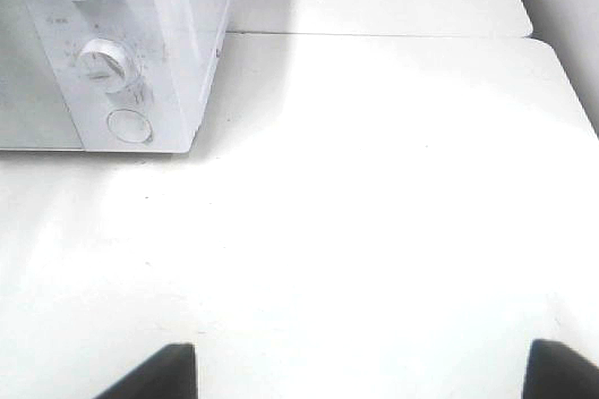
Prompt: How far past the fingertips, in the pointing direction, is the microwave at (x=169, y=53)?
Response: 36.7 centimetres.

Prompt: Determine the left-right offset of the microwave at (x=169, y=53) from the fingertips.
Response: Left: 14.2 centimetres.

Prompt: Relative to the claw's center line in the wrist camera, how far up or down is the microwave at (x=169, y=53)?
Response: Up: 4.6 centimetres.

